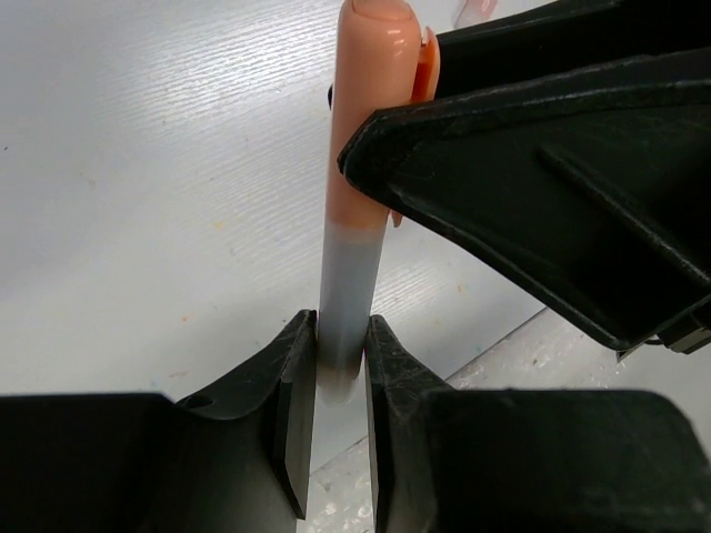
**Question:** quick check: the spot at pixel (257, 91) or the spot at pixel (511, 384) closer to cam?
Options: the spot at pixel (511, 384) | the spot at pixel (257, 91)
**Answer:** the spot at pixel (257, 91)

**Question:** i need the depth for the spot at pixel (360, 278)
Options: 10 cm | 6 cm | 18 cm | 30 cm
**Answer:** 10 cm

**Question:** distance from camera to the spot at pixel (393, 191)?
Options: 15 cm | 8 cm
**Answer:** 8 cm

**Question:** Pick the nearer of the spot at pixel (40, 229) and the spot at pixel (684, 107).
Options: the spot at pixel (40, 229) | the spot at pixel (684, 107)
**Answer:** the spot at pixel (684, 107)

